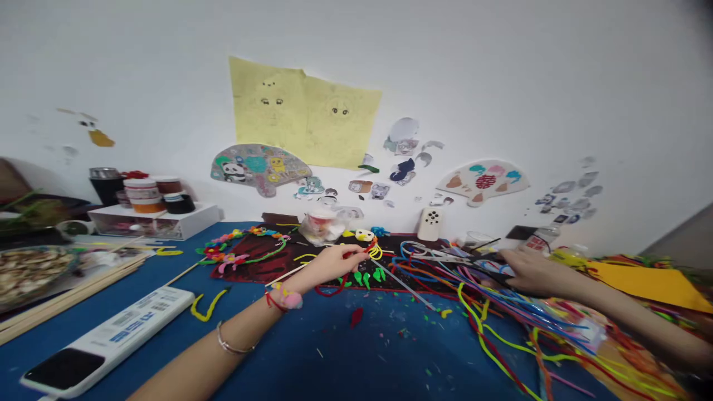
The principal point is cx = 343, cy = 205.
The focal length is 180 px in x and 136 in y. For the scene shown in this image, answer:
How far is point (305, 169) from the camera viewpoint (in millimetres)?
586

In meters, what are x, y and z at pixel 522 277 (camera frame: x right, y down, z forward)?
(0.275, 0.147, 0.270)

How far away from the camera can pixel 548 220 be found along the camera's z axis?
2.447 ft

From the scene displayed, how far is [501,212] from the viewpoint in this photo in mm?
709

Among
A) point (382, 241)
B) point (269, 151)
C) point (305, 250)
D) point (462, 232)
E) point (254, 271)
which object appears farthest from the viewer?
point (462, 232)

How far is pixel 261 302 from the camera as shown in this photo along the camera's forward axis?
0.736 ft

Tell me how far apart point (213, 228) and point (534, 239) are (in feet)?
4.098

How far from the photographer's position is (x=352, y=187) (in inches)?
24.75

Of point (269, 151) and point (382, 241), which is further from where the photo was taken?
point (382, 241)

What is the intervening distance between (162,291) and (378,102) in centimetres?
75.9

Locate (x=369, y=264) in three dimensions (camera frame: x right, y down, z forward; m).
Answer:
(0.072, 0.222, 0.494)

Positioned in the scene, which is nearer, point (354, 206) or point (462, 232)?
point (354, 206)

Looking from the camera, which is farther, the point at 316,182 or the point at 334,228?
the point at 316,182

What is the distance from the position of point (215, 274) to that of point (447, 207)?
769 mm

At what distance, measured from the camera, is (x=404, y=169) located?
1.981 ft

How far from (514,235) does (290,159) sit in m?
1.018

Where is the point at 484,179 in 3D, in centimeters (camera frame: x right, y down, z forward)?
(50.7, -12.0, 63.2)

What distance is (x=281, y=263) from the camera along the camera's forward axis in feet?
1.481

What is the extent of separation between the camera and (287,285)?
0.235m

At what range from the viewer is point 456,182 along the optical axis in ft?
2.074

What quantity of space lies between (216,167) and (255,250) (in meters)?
0.395

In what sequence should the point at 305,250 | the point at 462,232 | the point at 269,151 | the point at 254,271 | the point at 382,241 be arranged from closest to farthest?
the point at 254,271 < the point at 305,250 < the point at 269,151 < the point at 382,241 < the point at 462,232

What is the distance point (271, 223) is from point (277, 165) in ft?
0.890
